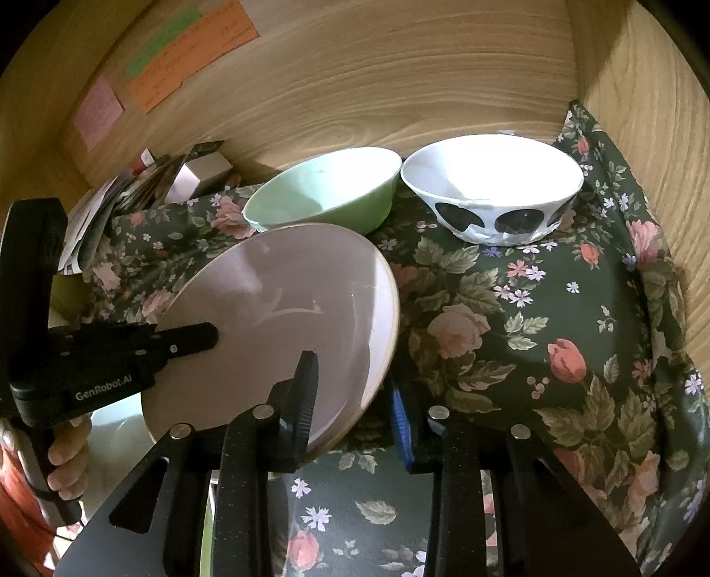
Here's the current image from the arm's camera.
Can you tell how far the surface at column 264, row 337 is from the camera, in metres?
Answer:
Around 0.180 metres.
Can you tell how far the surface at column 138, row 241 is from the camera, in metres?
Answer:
Around 0.262 metres.
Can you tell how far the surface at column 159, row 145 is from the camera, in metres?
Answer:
Around 0.286 metres.
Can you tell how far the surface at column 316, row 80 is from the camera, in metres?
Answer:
Around 0.218 metres.
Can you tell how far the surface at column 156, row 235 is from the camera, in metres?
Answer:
Around 0.264 metres.
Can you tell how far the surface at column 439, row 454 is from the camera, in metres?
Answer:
Around 0.063 metres.
